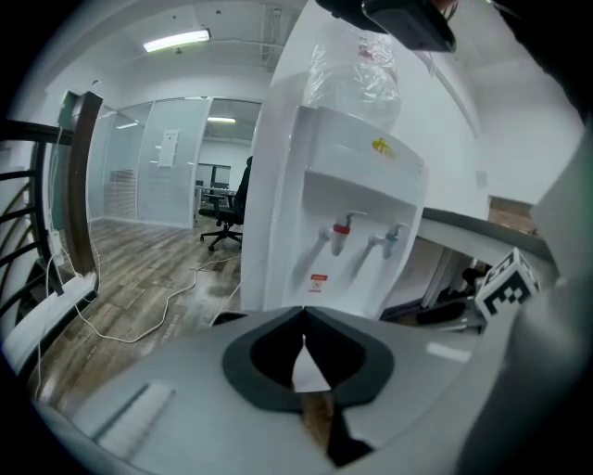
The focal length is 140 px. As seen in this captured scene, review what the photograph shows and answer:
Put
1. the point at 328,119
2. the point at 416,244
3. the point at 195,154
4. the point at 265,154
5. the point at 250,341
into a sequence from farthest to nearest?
1. the point at 195,154
2. the point at 416,244
3. the point at 265,154
4. the point at 328,119
5. the point at 250,341

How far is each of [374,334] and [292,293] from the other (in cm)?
20.6

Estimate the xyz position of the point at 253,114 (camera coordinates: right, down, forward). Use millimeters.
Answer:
(-1031, -2817, 2505)

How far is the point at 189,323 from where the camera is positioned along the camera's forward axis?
556 millimetres

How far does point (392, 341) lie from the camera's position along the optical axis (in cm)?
5.2

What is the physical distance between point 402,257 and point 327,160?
247 mm

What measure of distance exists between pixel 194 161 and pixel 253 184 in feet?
7.087

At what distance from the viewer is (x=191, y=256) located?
116.1 cm

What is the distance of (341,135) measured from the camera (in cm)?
17.3

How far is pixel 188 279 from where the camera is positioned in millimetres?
863

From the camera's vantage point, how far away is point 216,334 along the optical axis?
0.063 metres

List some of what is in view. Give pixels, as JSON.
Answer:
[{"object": "wooden floor", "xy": [121, 270]}]

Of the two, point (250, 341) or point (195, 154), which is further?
point (195, 154)

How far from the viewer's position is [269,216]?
44.9 cm

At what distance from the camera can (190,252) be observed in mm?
1217

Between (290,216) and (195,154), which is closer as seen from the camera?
(290,216)

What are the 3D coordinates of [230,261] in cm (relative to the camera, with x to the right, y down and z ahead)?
(-64.7, 22.4, 123.7)

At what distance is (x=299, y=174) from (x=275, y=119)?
366 mm
